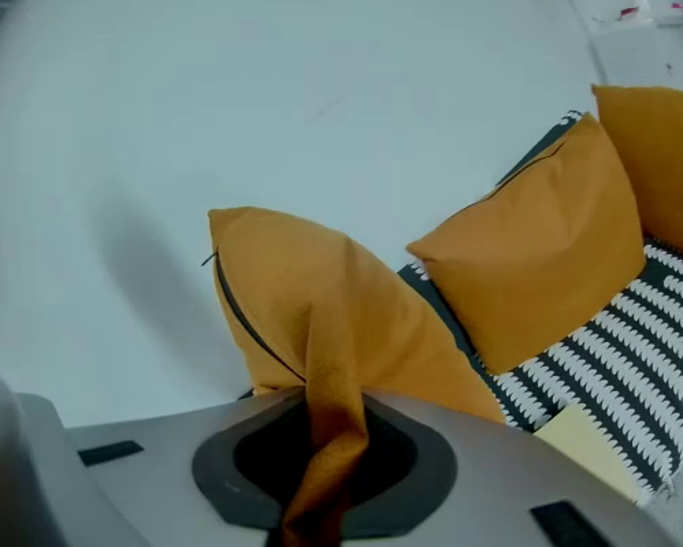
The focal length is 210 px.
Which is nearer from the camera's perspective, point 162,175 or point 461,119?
point 162,175

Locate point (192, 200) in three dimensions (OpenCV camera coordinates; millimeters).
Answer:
(-313, -159, 364)

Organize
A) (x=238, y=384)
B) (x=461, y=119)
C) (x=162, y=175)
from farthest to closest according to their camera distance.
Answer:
(x=238, y=384) → (x=461, y=119) → (x=162, y=175)

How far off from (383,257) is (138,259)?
0.61 metres

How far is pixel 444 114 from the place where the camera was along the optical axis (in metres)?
0.38

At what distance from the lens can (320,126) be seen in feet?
1.18

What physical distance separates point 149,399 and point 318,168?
105.0 centimetres

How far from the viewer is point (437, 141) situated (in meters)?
0.41

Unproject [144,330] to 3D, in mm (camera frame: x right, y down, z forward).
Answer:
(-585, 166, 451)

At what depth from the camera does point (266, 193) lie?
0.39 m

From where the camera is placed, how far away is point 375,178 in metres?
0.42

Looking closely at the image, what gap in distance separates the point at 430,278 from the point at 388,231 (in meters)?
0.15

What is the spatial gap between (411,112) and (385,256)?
1.081 feet

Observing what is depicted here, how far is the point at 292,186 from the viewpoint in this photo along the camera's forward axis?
398 mm

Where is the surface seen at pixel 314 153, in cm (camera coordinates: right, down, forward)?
(-5.2, -24.0, 37.9)

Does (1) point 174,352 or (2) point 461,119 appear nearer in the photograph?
(2) point 461,119

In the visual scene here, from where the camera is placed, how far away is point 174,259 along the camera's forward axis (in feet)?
1.31

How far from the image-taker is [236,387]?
0.59 m

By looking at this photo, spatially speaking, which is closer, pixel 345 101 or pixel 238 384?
pixel 345 101

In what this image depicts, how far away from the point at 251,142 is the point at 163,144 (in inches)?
7.69

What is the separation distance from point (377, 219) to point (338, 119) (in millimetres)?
224

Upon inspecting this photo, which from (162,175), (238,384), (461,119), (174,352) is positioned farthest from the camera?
(238,384)

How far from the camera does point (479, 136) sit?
1.345 feet
